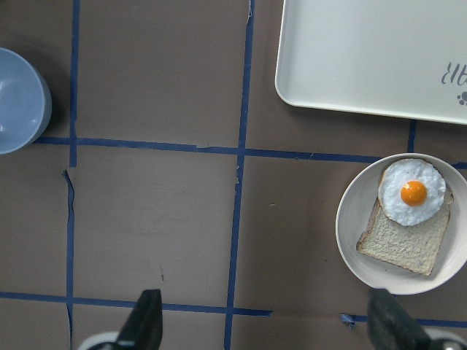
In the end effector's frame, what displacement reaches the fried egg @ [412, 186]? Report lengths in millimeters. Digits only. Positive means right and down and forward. [224, -13, 293]
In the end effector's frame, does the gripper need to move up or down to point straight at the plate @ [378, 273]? down
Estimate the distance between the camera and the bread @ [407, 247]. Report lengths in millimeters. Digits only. 472
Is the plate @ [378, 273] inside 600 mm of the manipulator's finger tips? yes
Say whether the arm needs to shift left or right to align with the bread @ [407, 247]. right
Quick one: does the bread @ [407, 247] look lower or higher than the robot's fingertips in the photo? higher
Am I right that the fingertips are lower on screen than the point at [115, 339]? no
